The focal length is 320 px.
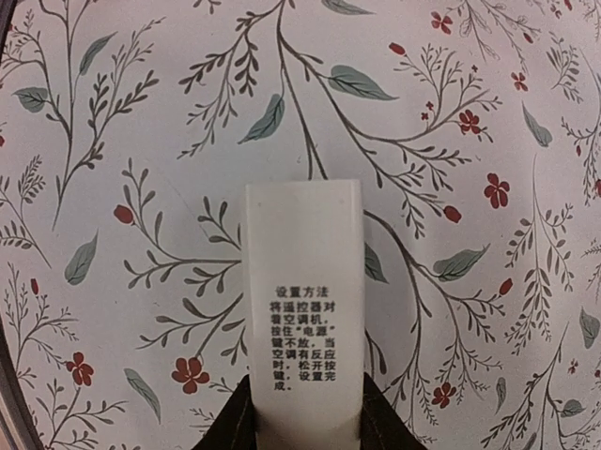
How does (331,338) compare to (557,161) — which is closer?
(331,338)

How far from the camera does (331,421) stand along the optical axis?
0.07 meters

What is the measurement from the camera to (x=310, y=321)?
7.0 centimetres

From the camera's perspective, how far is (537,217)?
0.449 ft

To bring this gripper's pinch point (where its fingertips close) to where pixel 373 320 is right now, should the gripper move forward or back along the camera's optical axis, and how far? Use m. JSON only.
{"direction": "forward", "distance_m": 0.038}

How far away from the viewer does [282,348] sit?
7.0cm

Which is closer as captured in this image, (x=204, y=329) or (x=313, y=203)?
(x=313, y=203)

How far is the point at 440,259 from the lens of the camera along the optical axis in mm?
134

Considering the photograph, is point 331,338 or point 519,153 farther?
point 519,153

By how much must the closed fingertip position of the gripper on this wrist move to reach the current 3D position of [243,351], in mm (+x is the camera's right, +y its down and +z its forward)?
(-26, 3, 35)

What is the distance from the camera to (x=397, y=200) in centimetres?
13.3

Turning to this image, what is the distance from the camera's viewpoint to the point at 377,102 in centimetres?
13.3

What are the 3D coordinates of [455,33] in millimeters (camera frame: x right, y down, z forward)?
(82, -101, 136)

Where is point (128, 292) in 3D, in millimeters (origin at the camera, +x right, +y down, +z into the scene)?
(-78, 31, 127)

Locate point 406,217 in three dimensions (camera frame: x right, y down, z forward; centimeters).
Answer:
(4.5, -0.2, 13.3)

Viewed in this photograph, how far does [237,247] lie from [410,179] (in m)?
0.08

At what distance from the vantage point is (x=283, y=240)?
70mm

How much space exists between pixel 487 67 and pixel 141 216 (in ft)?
0.61

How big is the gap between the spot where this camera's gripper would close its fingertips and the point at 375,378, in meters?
0.05

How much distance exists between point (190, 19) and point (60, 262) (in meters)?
0.14

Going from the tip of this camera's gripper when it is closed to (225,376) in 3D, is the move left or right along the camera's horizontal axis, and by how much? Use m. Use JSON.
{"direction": "left", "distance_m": 0.035}

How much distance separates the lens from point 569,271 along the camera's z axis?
5.43 inches

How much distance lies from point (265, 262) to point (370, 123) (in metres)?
0.09

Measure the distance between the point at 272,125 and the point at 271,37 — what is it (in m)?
0.04

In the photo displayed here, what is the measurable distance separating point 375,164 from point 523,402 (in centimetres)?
16.4
